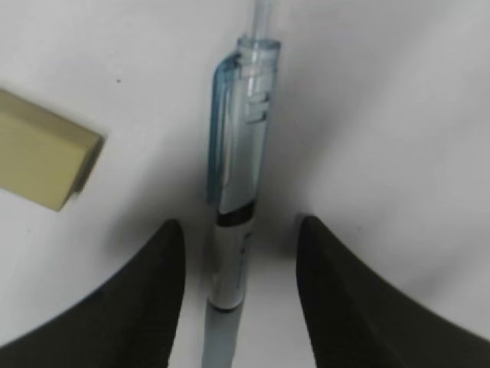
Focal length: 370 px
Distance from the fingertips to the eraser: 0.06 m.
In my own camera frame, to point at the pen I have to go up.
